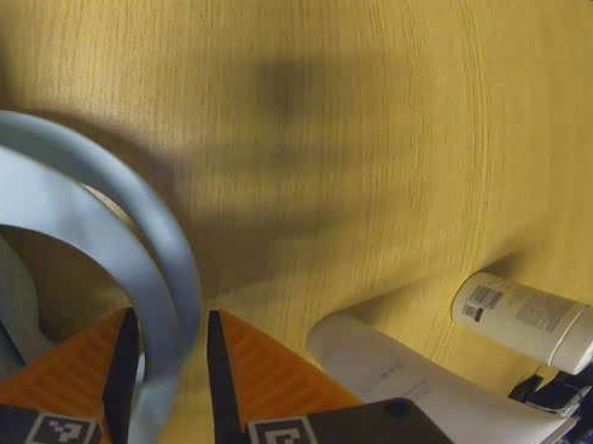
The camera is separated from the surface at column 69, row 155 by 118mm.
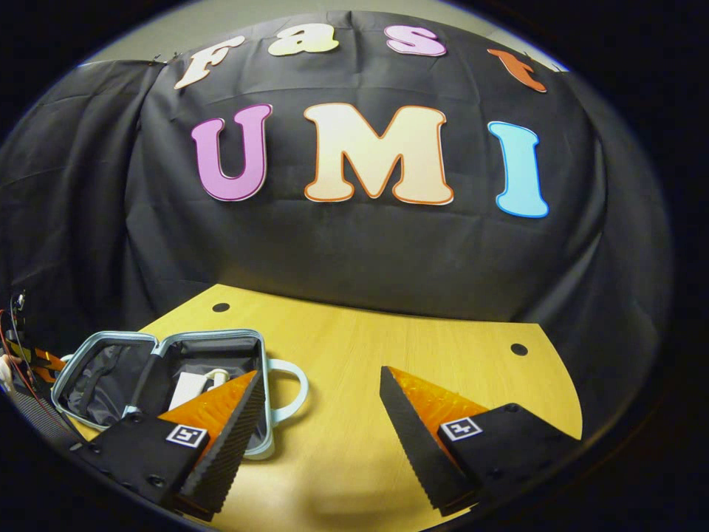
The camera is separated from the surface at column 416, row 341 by 577mm.
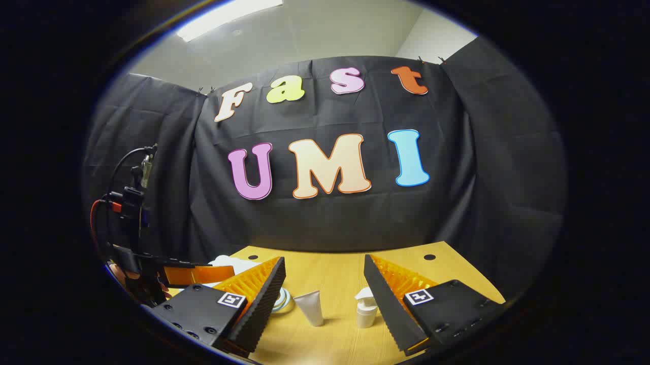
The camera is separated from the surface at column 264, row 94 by 855mm.
